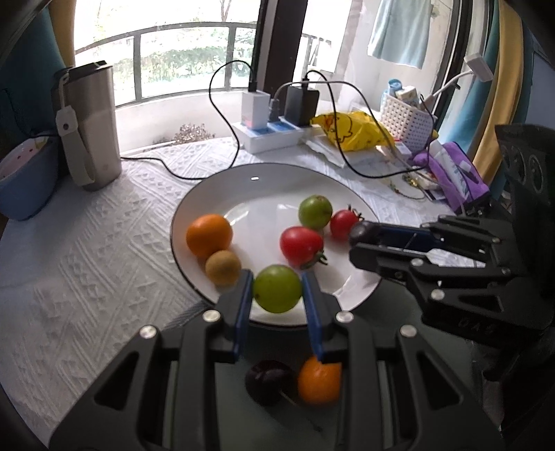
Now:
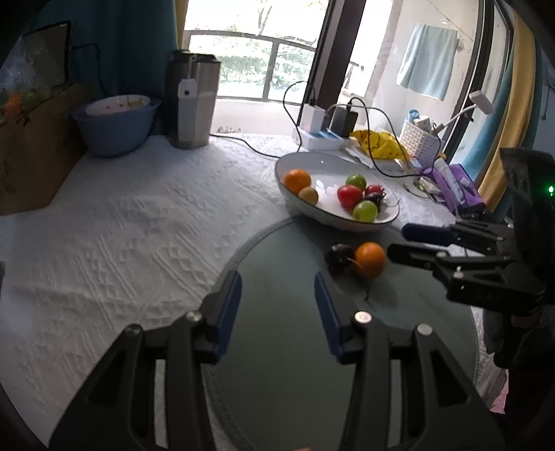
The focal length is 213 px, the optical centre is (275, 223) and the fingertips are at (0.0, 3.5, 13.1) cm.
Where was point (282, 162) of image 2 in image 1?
[196, 194]
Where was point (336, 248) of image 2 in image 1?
[263, 376]
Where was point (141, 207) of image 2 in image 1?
[41, 301]
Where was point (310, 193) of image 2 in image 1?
[221, 265]
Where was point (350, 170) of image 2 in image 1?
[308, 183]
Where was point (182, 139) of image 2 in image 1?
[80, 184]
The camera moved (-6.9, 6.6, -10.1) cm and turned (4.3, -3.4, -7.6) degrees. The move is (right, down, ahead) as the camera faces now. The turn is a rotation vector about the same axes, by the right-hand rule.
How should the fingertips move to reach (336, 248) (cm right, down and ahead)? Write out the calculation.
In image 1: (263, 376)
Lens distortion: too large to triangulate
Depth ≈ 18.2 cm
Right of the camera ≈ 5.4 cm
Down from the camera ≈ 2.2 cm
Offset = (right, down, depth) − fingertips = (5.4, 2.2, 18.2) − (0.0, 3.5, 13.1) = (5.4, -1.3, 5.1) cm
Would the fingertips close on that exact spot? no
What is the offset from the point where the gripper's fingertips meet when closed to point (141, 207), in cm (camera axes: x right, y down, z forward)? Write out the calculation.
In image 1: (41, 301)
Lens distortion: too large to triangulate
Depth ≈ 20.2 cm
Right of the camera ≈ -14.9 cm
Down from the camera ≈ -1.8 cm
Offset = (right, down, depth) − fingertips = (-14.9, -1.8, 20.2) − (0.0, 3.5, 13.1) = (-14.9, -5.3, 7.1) cm
Would the fingertips close on that exact spot? no
